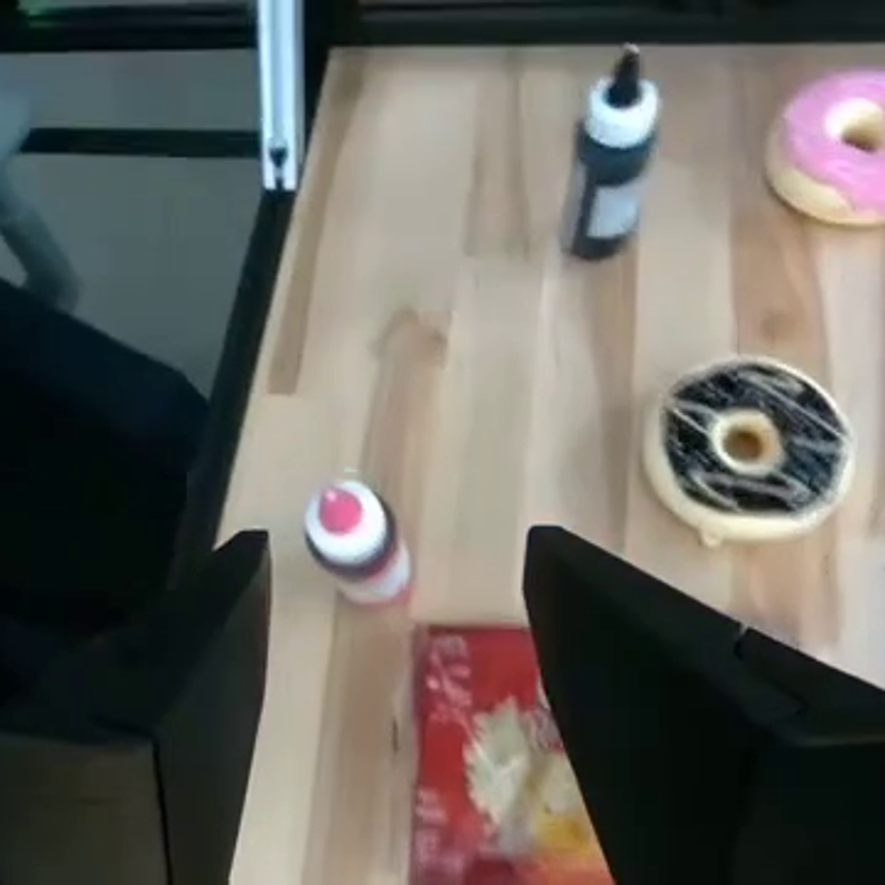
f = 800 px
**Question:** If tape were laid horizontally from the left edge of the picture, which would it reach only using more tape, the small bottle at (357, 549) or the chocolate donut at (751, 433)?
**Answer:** the chocolate donut

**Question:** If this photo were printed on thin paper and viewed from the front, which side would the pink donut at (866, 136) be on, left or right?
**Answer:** right

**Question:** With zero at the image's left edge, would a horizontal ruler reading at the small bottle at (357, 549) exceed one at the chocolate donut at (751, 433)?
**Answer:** no

